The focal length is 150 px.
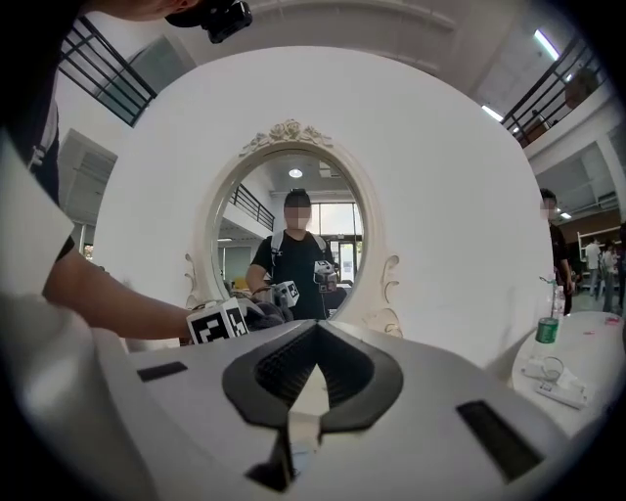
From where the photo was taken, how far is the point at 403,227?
0.335 meters

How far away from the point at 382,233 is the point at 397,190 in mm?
130

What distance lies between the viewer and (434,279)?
1.050 ft

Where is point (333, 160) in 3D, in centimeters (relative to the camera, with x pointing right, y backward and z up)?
(5.0, -39.1, 25.7)

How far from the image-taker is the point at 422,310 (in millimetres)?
314

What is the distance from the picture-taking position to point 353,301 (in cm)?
32.1

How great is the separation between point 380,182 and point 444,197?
21.0 centimetres

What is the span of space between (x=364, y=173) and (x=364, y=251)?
0.682 feet

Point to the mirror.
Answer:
(293, 235)

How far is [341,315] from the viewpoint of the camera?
318 millimetres

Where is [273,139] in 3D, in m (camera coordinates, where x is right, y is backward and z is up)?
(-0.132, -0.390, 0.342)

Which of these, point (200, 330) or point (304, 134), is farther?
point (304, 134)

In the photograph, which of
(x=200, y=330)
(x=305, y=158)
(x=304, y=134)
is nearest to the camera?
(x=200, y=330)

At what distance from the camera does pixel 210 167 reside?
15.83 inches

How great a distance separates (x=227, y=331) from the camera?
16.3 cm

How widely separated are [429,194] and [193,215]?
28.21 inches

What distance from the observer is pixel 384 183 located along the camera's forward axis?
351mm

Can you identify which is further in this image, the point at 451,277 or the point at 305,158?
the point at 305,158
